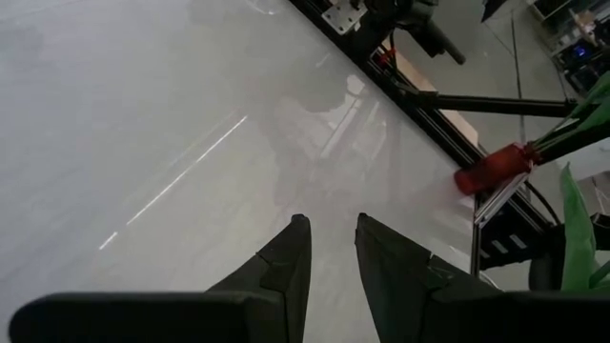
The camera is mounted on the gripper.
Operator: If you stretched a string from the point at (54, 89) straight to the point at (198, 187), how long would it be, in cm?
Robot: About 14.7 cm, straight-line.
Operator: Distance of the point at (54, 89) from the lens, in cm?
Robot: It's roughly 26.6 cm from the lens.
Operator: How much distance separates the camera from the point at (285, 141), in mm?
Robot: Around 387 mm.
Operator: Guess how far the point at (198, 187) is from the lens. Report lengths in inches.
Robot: 11.8 in.
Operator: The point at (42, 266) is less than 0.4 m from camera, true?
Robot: yep
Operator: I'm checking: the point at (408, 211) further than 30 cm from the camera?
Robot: yep
